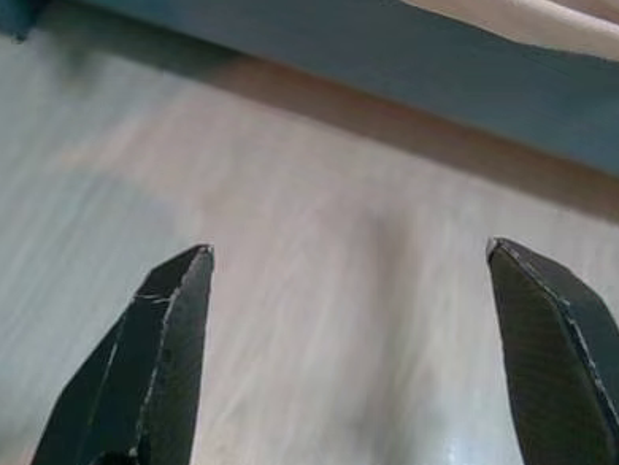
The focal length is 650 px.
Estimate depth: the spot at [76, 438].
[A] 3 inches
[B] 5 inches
A
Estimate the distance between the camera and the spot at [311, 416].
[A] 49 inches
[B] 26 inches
B
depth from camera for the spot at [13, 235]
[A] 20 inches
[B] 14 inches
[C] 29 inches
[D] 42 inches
C
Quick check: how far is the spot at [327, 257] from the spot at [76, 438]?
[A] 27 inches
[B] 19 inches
A
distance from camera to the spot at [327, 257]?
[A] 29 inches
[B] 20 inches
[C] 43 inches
A
